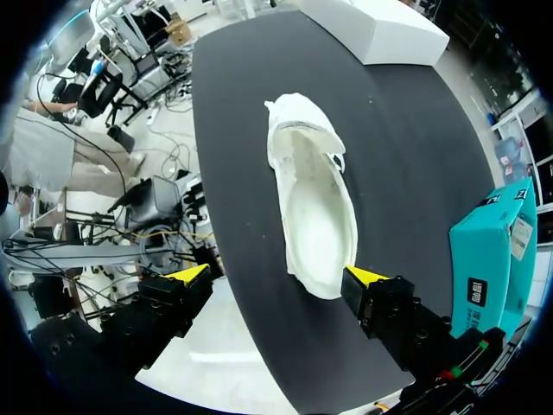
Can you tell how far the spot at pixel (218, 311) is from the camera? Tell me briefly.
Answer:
I'd estimate 39.8 inches.
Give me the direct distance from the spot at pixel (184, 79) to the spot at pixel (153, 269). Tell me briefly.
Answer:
Looks like 64.1 inches.
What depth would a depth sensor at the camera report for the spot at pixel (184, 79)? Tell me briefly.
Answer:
Depth: 50.3 inches.
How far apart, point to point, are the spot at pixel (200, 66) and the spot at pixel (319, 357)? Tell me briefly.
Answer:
~28.5 inches
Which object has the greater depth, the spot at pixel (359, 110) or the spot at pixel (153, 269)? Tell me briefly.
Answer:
The spot at pixel (153, 269) is the more distant one.
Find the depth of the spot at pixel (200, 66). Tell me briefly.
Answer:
The depth is 14.2 inches.
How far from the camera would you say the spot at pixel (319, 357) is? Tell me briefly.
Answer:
Estimated at 9.3 inches.
